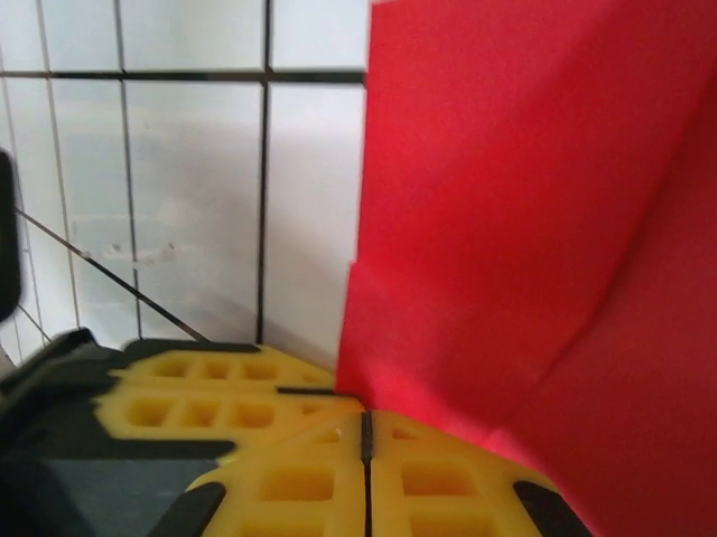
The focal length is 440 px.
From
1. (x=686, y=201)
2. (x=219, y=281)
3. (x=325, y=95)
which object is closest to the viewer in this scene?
(x=686, y=201)

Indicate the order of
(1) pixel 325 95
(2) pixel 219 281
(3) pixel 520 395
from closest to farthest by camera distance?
(3) pixel 520 395
(1) pixel 325 95
(2) pixel 219 281

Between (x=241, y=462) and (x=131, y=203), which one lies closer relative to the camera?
(x=241, y=462)

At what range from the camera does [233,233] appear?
0.15m

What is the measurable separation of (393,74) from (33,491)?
116 mm

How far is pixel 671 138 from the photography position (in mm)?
67

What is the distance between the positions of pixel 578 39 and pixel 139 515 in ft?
0.40

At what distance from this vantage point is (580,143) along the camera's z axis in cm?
7.5

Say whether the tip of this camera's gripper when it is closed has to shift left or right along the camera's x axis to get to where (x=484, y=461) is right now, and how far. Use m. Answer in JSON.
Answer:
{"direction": "right", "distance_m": 0.018}

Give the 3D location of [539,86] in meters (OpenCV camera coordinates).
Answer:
(0.032, -0.033, 0.077)

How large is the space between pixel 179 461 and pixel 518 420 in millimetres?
70

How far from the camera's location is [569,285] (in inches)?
3.17

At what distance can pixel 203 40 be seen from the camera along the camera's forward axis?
0.14m

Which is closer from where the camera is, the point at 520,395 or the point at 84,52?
the point at 520,395

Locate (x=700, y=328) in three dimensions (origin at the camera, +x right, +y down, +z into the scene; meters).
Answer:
(0.054, 0.009, 0.069)

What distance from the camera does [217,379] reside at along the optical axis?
0.12m

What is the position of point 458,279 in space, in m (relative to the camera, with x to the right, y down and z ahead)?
(0.022, 0.001, 0.095)

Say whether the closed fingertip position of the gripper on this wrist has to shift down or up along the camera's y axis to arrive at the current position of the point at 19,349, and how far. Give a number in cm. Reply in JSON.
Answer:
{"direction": "down", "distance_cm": 4.5}

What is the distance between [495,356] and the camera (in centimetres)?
9.3

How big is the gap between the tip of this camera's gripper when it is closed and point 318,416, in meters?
0.02

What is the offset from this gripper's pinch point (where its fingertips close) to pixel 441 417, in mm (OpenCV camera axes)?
(18, 0, 12)

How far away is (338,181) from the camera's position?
115mm

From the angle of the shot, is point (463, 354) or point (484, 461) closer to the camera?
point (484, 461)

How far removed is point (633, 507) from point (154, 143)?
191 mm

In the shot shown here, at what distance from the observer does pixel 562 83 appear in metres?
0.07

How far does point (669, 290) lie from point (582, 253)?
0.56 inches
